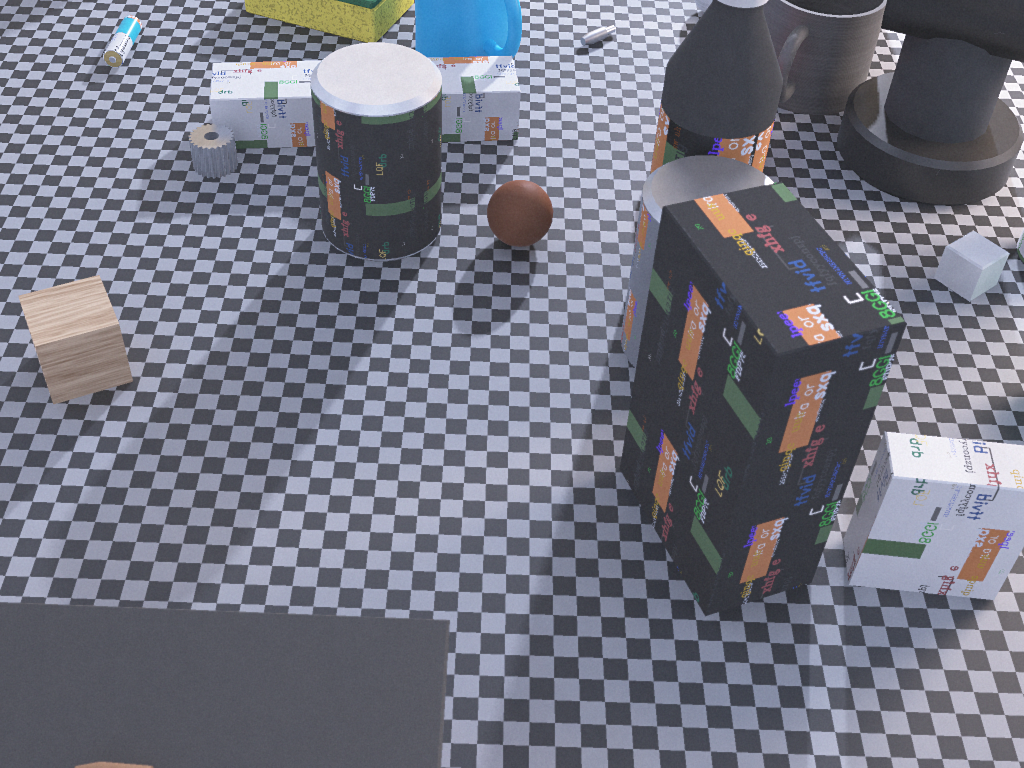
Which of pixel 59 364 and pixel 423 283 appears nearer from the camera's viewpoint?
pixel 59 364

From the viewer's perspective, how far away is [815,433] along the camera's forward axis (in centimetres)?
50.5

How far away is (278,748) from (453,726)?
15.3 centimetres

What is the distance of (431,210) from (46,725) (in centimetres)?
41.9

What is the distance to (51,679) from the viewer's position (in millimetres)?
405

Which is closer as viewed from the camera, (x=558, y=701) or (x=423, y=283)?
(x=558, y=701)

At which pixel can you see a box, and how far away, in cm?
[938, 517], 55.4 cm

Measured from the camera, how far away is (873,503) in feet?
1.85

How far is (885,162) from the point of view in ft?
2.65

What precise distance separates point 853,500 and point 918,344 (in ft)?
0.44

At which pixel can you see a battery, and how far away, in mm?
(122, 41), 889 mm

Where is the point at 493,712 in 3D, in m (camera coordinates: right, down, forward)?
(-0.008, 0.143, 0.539)

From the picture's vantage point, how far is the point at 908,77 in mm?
795

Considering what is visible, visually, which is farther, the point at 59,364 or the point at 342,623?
the point at 59,364

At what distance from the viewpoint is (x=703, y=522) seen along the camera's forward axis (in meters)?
0.56

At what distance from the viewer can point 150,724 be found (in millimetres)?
395

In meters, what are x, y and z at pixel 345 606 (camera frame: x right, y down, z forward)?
(-0.077, 0.103, 0.574)

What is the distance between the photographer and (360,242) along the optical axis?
73.6cm

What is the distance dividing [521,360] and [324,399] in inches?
4.42
